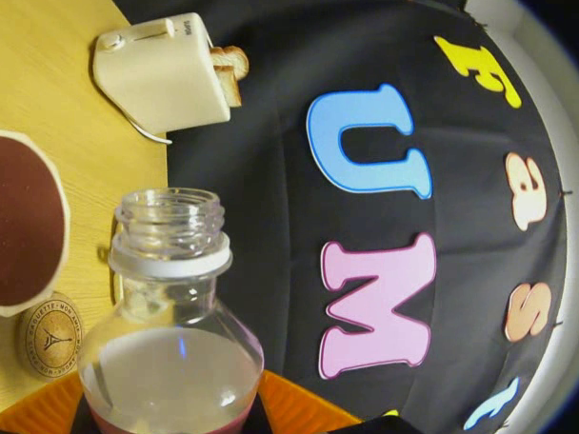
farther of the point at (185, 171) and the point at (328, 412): point at (185, 171)
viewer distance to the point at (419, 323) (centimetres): 66.5
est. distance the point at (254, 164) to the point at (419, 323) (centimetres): 56.7
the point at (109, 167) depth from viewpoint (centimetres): 36.0
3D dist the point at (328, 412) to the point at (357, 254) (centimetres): 58.6
